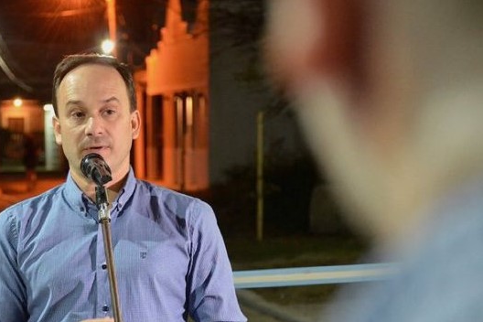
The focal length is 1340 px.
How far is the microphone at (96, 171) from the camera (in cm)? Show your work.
Edge pixels: (85, 155), (107, 184)
True span parallel to the image plane ~ 7.8 cm
Span in pixels = sqrt((107 - 85)**2 + (184 - 155)**2) = 36 px
Distance = focal length * true span / span in pixels = 1340 * 7.8 / 36 = 290.3 cm
